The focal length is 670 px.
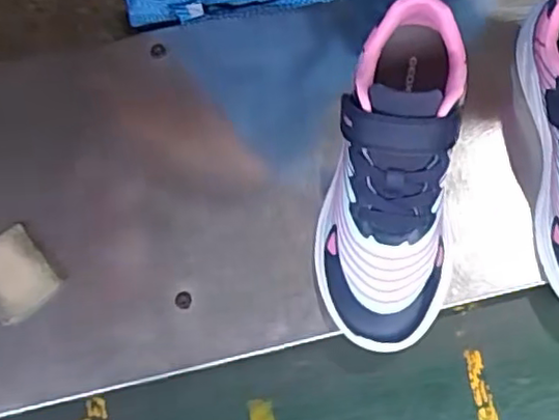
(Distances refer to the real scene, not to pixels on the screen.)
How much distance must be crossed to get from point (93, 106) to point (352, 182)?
0.34 meters

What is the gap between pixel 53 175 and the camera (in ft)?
1.84

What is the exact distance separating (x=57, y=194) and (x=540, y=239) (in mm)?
371

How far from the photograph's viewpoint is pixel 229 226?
52.1cm

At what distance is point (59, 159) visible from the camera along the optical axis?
57.0cm

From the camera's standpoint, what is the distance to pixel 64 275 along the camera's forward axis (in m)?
0.53

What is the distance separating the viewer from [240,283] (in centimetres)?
50.7

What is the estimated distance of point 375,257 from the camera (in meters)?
0.44

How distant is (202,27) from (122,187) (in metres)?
0.19

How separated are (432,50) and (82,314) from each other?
32.2cm

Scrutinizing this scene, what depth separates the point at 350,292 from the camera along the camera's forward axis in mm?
445

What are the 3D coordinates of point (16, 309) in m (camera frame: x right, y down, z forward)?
(-0.184, 0.070, 0.521)

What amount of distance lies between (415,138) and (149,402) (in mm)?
281

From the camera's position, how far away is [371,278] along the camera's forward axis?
1.436ft

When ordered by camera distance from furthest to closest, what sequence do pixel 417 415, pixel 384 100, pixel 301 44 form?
1. pixel 301 44
2. pixel 417 415
3. pixel 384 100

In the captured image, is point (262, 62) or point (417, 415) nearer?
point (417, 415)

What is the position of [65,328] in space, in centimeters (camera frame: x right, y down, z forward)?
(-15.1, 8.4, 52.3)

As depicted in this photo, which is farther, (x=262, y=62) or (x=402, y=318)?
(x=262, y=62)

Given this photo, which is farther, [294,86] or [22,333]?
[294,86]

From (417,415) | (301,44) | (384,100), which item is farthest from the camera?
(301,44)

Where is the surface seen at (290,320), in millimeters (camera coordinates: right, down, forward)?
(10, 80, 494)

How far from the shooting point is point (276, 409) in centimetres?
51.4

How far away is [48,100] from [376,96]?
376 mm
